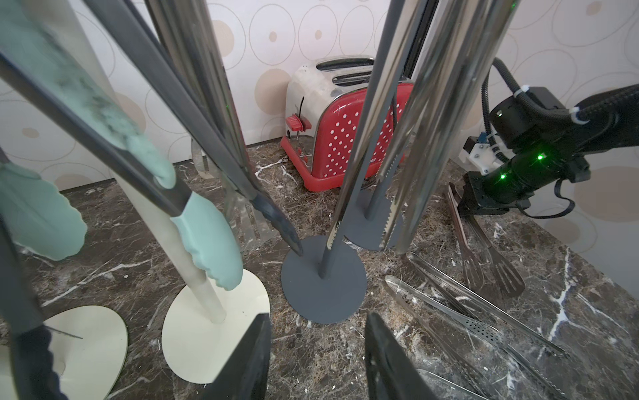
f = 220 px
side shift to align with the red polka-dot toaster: Right: 22 millimetres
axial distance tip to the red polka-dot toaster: 368 millimetres
